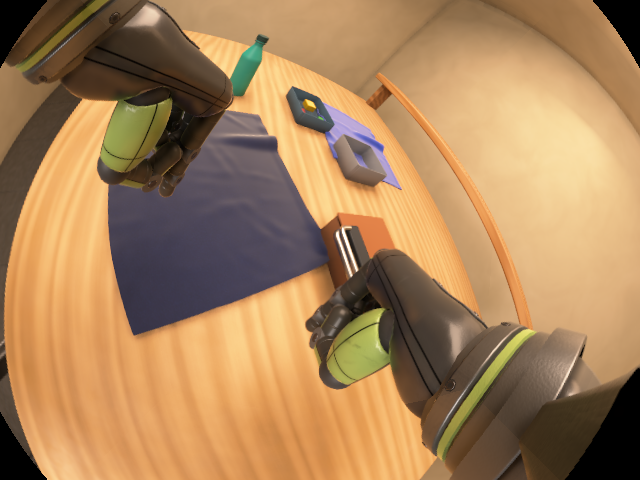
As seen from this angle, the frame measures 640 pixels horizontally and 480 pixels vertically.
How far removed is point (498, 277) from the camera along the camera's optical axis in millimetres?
1216

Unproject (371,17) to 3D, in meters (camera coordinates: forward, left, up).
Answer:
(1.340, -0.519, 2.243)

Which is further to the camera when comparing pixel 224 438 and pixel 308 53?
pixel 308 53

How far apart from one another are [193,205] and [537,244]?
1.828 m

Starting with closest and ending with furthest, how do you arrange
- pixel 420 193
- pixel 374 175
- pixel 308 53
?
pixel 374 175 < pixel 420 193 < pixel 308 53

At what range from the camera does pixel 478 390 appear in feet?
0.126

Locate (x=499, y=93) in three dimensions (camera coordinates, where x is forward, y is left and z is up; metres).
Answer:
(1.051, -1.448, 1.182)

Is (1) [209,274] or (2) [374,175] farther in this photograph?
(2) [374,175]

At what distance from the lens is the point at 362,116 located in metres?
0.992

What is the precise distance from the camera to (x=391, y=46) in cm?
169.8

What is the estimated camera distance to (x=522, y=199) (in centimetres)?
106.2

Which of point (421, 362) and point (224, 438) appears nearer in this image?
point (421, 362)

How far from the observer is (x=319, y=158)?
0.539m

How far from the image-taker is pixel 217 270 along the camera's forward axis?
0.264 m

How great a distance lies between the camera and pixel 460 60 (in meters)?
1.235

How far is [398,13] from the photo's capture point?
1.285 meters

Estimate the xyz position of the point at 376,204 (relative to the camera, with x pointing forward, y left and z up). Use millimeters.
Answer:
(596, -159, 100)

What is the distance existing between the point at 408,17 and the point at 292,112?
2374 mm

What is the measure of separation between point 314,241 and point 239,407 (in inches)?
11.33

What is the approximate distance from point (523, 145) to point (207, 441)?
6.716 ft

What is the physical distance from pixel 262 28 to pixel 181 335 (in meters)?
2.346

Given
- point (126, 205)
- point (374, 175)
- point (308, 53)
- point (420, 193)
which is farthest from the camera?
point (308, 53)

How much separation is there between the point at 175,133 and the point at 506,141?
1919mm
